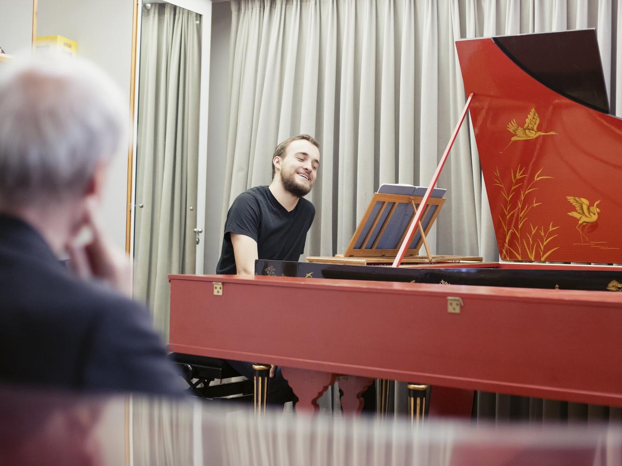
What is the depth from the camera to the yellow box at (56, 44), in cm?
344.7
